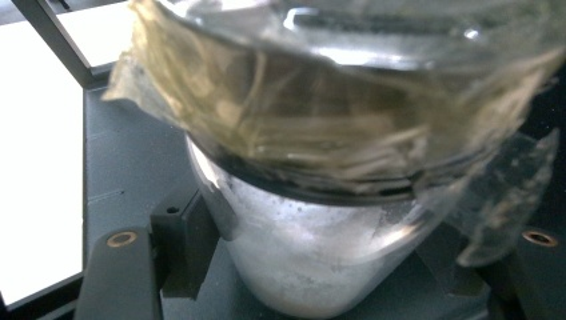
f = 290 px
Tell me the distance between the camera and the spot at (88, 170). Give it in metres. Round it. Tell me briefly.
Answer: Close to 0.17 meters.
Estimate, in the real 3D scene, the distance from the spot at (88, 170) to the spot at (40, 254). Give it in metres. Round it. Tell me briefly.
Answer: The distance is about 0.05 meters.
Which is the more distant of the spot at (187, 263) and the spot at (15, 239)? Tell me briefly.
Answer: The spot at (15, 239) is further.
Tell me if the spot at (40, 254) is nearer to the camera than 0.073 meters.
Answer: Nope.
